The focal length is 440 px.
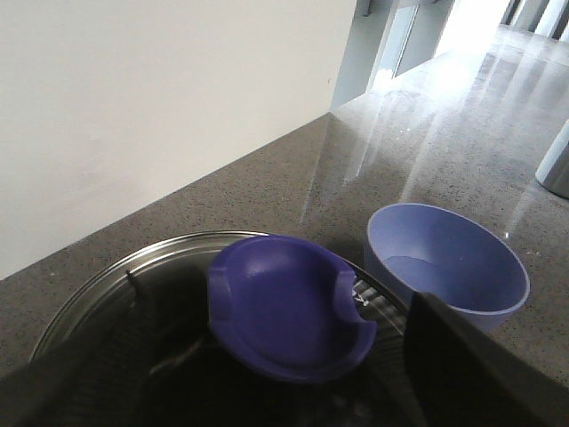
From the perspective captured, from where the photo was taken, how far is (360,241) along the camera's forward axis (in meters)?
0.50

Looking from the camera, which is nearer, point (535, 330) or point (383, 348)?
point (383, 348)

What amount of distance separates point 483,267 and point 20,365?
40.9 cm

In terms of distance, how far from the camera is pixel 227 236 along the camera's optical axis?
0.24 m

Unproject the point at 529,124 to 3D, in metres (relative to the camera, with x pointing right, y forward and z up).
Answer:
(0.527, 0.955, 0.153)

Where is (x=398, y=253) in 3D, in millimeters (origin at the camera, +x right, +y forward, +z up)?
(122, 472, -62)

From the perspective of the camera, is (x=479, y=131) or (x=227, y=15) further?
(x=479, y=131)

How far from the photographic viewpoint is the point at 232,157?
0.59m

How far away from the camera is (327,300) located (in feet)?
0.53

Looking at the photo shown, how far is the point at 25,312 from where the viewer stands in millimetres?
342

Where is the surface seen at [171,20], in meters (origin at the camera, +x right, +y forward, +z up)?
(-0.101, 0.391, 0.155)

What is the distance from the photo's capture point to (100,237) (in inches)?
16.62

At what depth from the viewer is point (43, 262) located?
383 millimetres

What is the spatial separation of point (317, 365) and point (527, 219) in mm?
587

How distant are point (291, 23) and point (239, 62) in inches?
4.18

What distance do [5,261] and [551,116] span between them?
1.11 metres

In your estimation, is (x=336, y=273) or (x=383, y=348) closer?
(x=336, y=273)

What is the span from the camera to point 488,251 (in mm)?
445

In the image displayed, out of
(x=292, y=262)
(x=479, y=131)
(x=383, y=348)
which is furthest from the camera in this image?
(x=479, y=131)

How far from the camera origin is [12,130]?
313mm

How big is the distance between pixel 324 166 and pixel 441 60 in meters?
0.86

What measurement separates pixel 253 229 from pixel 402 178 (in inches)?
10.83

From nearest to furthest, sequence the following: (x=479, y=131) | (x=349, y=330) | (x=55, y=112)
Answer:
1. (x=349, y=330)
2. (x=55, y=112)
3. (x=479, y=131)
